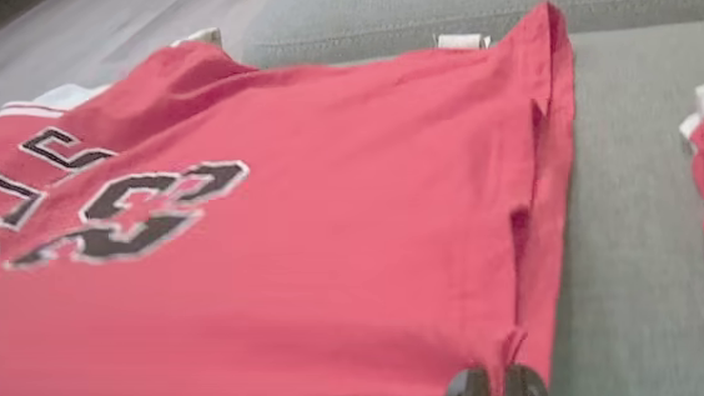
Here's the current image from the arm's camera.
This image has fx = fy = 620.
What's the extra depth of the spot at (x=216, y=119) beyond the spot at (x=433, y=171) in centimeters?
11.1
When you look at this photo, can you tell me which of the two, the spot at (x=678, y=340) or the spot at (x=174, y=262), is positioned farther away from the camera that took it?
spot at (x=174, y=262)
Estimate depth: the spot at (x=225, y=10). (Unit: centimeters)
204.3
Give the depth of the spot at (x=383, y=264) relative to the camera. (Unit: centimeters)
20.7
The spot at (x=383, y=264) from the spot at (x=216, y=119), distance in centimeters?
18.3
How much distance separates the camera from the spot at (x=655, y=297) in centimeters?
18.4
Can you estimate how far the spot at (x=433, y=171) is from the spot at (x=678, y=340) in centimeters?
11.6
